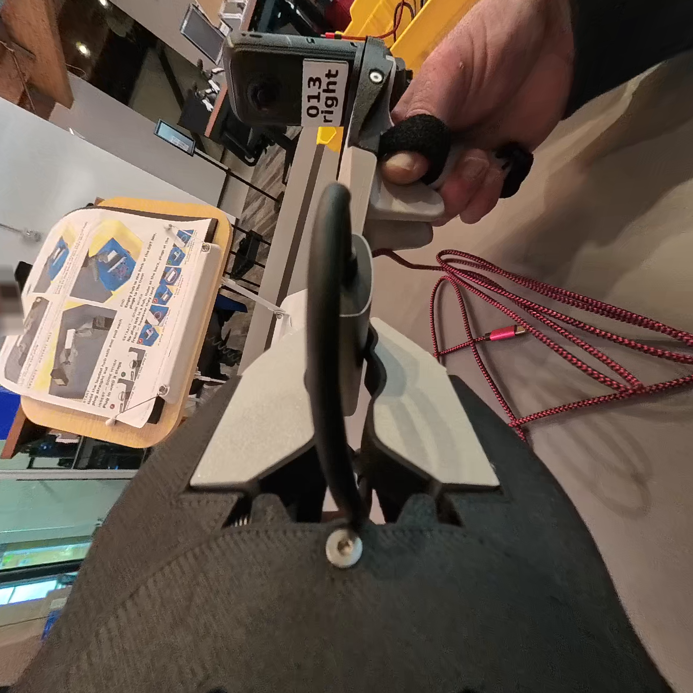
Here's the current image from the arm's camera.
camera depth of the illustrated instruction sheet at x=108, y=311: 398 mm
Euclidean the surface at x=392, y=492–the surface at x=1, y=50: 7590 mm
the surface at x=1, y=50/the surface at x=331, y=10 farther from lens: the surface at x=1, y=50
